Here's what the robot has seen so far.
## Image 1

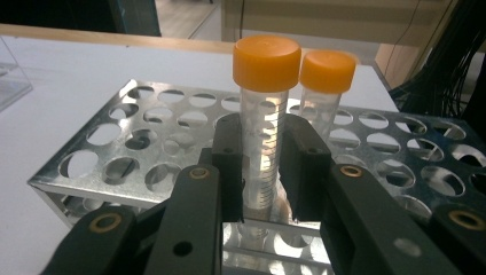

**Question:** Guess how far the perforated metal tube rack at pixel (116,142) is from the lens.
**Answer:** about 5.5 inches

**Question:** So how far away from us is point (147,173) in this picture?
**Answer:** about 4.9 inches

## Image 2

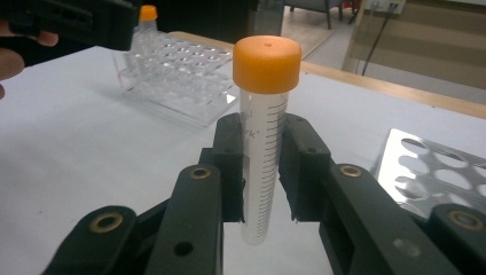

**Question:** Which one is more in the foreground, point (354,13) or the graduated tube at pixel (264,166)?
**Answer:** the graduated tube at pixel (264,166)

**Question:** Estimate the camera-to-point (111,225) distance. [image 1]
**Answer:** about 2.2 inches

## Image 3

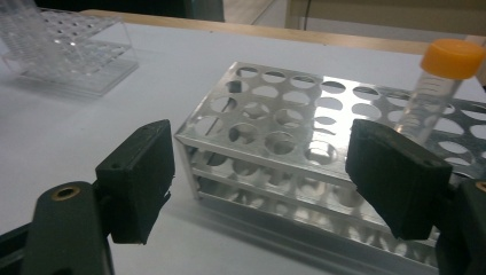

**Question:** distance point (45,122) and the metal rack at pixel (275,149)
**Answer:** about 11.1 inches

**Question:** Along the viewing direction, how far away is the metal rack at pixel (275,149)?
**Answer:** about 5.8 inches

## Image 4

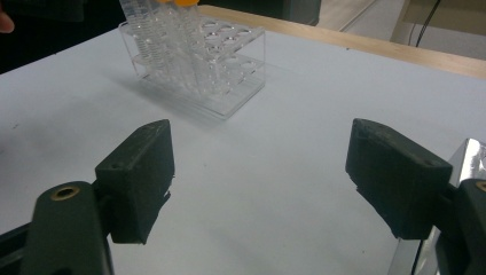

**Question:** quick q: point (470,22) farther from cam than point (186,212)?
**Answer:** yep

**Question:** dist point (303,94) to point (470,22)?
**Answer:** about 51.9 inches

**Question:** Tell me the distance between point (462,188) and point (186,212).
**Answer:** about 6.8 inches

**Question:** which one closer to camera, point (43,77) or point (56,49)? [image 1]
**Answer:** point (43,77)

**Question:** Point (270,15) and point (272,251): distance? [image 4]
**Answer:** about 58.4 inches

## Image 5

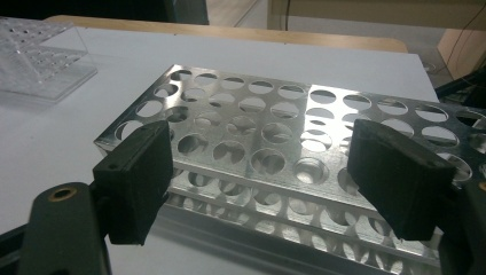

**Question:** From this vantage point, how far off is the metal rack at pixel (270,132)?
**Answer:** about 6.1 inches

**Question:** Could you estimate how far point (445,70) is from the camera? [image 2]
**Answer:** about 49.4 inches

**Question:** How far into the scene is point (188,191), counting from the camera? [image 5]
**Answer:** about 6.4 inches

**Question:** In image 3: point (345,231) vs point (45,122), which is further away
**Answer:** point (45,122)

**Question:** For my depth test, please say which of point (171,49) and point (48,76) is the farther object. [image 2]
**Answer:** point (48,76)

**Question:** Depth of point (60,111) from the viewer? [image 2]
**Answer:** about 12.6 inches

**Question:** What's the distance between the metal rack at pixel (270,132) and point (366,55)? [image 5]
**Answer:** about 11.7 inches

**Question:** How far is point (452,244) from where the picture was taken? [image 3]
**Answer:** about 2.5 inches

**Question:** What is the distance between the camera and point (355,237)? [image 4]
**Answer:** about 6.9 inches

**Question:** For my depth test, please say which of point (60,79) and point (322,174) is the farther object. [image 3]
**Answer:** point (60,79)

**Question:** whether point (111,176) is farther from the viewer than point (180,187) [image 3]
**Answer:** nope

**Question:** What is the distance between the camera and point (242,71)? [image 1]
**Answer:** about 2.7 inches

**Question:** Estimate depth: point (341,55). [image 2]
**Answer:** about 95.7 inches

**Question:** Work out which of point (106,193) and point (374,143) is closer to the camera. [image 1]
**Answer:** point (106,193)

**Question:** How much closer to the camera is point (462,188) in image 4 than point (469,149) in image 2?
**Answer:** 9.1 inches

